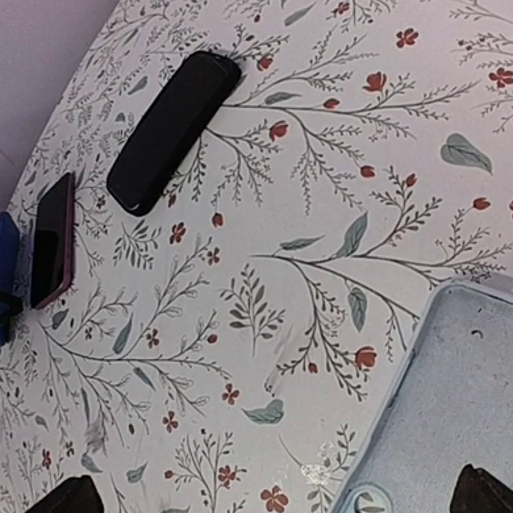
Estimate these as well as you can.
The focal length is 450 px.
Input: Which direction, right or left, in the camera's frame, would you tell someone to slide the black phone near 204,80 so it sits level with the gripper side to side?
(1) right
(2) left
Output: 1
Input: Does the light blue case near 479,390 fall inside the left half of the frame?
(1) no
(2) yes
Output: 1
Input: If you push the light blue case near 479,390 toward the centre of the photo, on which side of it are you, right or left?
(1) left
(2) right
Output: 2
